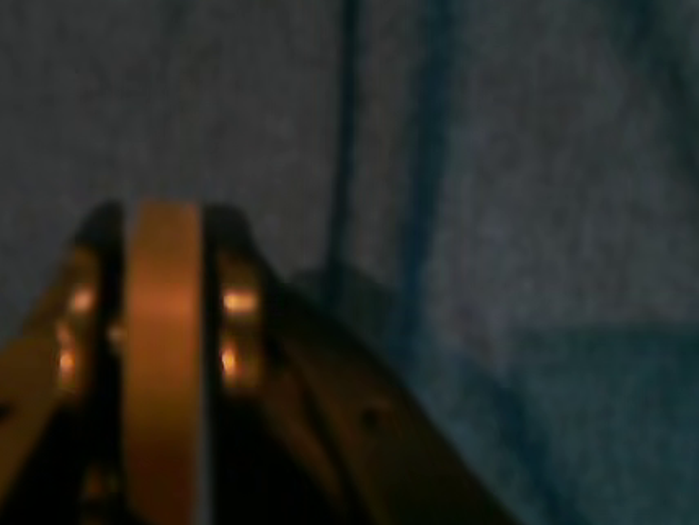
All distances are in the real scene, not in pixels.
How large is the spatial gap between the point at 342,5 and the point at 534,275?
57 millimetres

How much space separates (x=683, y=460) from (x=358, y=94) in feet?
0.266

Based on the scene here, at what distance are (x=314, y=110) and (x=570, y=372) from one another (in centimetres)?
6.3

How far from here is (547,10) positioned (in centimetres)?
15.5

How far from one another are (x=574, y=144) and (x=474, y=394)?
0.146 feet

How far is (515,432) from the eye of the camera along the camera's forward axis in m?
0.160

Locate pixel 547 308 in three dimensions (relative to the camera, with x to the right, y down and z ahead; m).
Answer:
(0.032, 0.008, 0.157)

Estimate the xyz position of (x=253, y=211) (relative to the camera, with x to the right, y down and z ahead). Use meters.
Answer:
(-0.019, -0.009, 0.171)

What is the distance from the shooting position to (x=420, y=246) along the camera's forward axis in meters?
0.163

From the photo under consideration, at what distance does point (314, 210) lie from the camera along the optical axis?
16.8 centimetres

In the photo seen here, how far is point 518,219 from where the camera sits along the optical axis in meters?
0.158

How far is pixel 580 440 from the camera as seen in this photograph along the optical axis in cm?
15.7

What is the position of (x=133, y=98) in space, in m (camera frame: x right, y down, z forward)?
(-0.043, -0.032, 0.177)

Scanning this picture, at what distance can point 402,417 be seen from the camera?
84 mm

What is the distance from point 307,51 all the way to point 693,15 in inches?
2.38

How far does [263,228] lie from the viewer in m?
0.171

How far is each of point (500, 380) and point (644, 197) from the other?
0.037m

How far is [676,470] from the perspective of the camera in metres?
0.154
